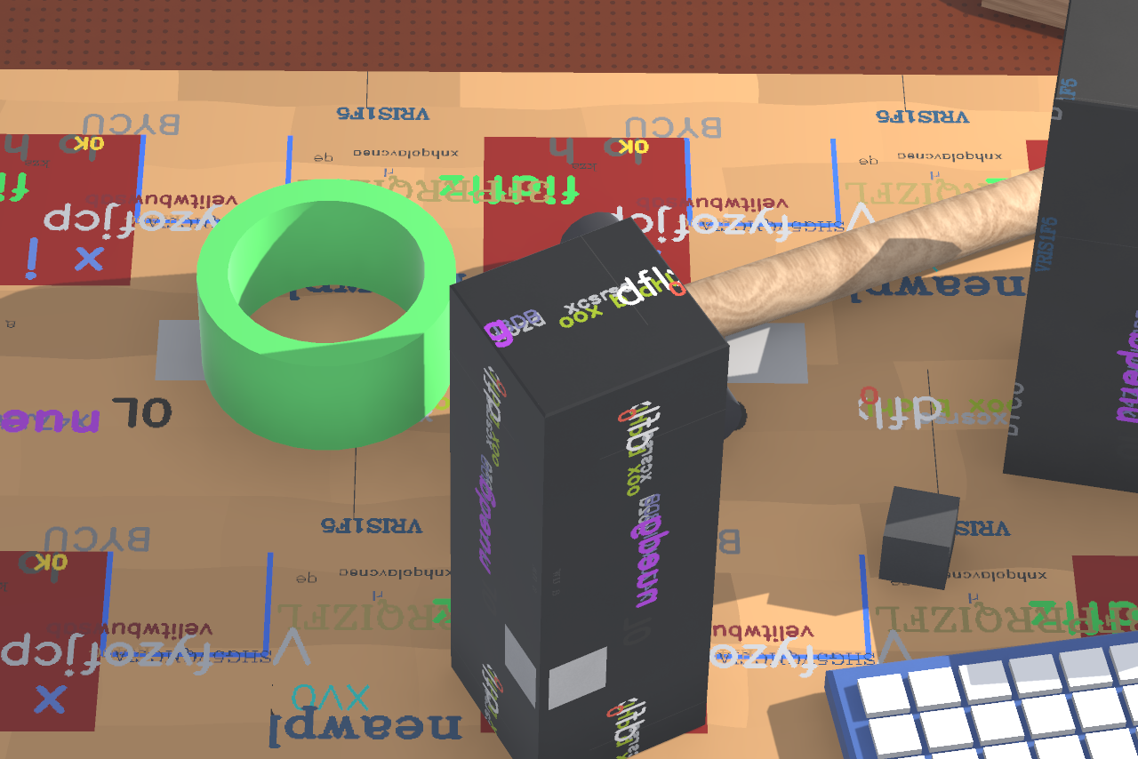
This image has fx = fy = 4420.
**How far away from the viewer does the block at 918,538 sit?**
1.65 m.

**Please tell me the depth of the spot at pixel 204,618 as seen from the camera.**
1.65 m.

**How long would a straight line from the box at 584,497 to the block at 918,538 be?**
0.21 m.

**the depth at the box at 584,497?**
1.49 m.

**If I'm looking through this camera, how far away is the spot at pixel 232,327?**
1.68 m.

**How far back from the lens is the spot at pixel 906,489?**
1.67 m.

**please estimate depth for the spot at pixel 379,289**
1.76 m.

